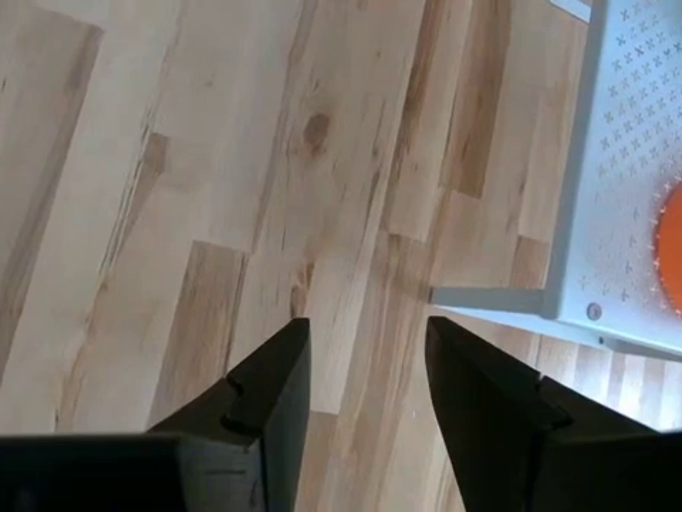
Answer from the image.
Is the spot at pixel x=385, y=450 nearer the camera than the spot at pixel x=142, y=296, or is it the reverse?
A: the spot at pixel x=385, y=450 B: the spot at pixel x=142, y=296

B

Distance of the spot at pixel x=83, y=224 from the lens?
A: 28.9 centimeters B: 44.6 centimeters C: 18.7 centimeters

A

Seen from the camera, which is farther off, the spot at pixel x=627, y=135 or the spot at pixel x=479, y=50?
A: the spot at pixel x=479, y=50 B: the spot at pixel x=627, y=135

A

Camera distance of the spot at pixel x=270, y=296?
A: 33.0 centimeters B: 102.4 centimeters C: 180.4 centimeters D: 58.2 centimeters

A

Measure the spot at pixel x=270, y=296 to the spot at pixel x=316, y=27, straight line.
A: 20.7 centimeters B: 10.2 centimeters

A

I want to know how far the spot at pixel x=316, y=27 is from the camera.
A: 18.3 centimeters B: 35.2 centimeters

B

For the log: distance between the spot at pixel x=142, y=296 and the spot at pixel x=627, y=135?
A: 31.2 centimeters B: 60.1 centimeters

A

